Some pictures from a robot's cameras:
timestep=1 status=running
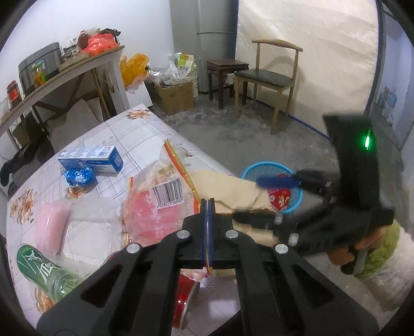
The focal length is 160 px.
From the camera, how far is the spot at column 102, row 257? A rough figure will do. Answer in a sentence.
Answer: Seen from the camera, the spot at column 102, row 257 lies at a depth of 16 centimetres.
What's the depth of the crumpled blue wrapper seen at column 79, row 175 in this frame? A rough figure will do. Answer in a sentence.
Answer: From the lens, the crumpled blue wrapper seen at column 79, row 175 is about 23 centimetres away.
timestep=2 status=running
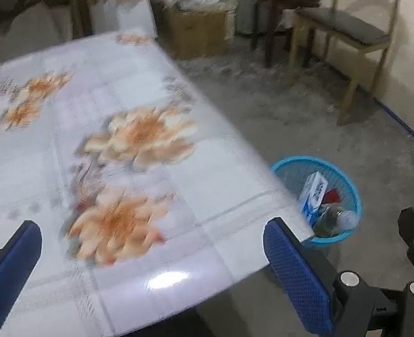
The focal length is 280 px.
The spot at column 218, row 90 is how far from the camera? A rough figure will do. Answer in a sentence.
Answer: In this image, the depth of the spot at column 218, row 90 is roughly 130 centimetres.
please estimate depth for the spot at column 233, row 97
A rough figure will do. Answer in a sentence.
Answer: The distance between the lens and the spot at column 233, row 97 is 127 centimetres.
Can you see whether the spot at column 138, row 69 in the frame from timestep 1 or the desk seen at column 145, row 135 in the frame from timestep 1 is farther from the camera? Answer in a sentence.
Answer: Of the spot at column 138, row 69 in the frame from timestep 1 and the desk seen at column 145, row 135 in the frame from timestep 1, the more distant from the viewpoint is the spot at column 138, row 69 in the frame from timestep 1.
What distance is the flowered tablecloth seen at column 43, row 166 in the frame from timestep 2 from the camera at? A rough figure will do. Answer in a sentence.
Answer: Seen from the camera, the flowered tablecloth seen at column 43, row 166 in the frame from timestep 2 lies at a depth of 28 centimetres.
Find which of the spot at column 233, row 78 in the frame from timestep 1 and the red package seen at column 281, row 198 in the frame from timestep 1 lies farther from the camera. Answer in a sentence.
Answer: Of the pair the spot at column 233, row 78 in the frame from timestep 1 and the red package seen at column 281, row 198 in the frame from timestep 1, the one farther out is the spot at column 233, row 78 in the frame from timestep 1.
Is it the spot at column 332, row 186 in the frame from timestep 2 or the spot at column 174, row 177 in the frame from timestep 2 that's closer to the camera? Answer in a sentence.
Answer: Of the spot at column 332, row 186 in the frame from timestep 2 and the spot at column 174, row 177 in the frame from timestep 2, the one in front from the camera's view is the spot at column 174, row 177 in the frame from timestep 2.
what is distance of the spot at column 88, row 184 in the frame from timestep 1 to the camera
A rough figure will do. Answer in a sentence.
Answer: The spot at column 88, row 184 in the frame from timestep 1 has a depth from the camera of 25 centimetres.
